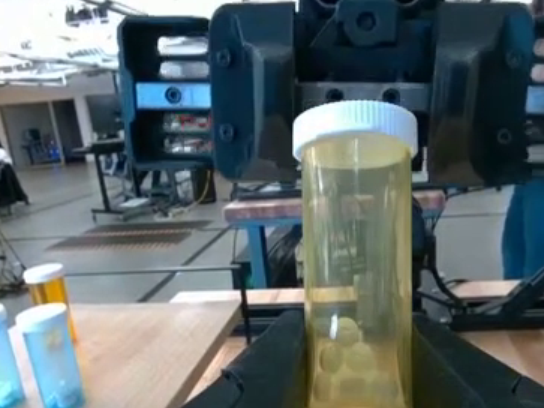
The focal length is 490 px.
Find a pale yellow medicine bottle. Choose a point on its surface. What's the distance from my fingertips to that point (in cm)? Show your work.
Where the fingertips would meet: at (364, 337), depth ~ 11.0 cm
Pale yellow medicine bottle: at (357, 302), depth ~ 10.4 cm
Ahead = object depth - fingertip depth = 10.4 - 11.0 = -0.6 cm
Right of the fingertips ~ -0.2 cm
Down from the fingertips ~ -0.9 cm
Distance = sqrt(ahead**2 + right**2 + down**2) = sqrt((-0.6)**2 + (-0.2)**2 + (-0.9)**2) = 1.1 cm
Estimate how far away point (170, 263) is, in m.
3.67
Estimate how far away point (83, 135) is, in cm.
509.4
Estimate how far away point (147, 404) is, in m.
0.29
